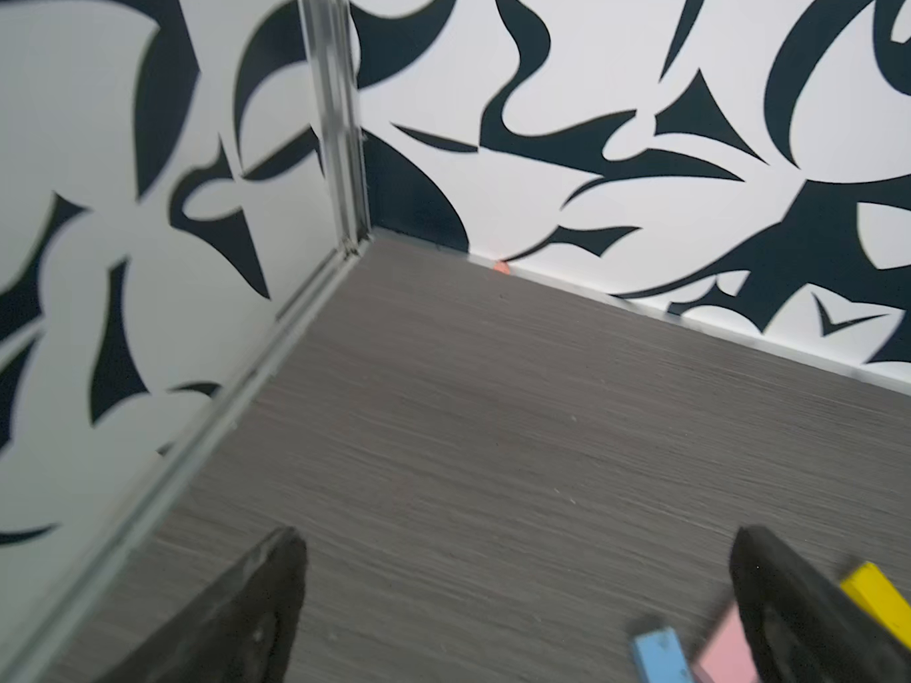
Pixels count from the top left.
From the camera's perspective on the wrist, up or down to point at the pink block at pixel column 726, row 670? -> down
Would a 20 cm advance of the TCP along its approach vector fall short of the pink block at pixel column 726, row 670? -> no
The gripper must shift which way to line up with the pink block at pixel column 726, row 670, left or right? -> right
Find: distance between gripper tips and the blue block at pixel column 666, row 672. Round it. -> 27 cm
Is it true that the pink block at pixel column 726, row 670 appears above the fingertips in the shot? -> no
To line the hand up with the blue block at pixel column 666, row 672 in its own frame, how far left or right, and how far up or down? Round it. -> right by 10 cm / down by 24 cm
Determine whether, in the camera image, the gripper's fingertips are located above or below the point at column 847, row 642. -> above
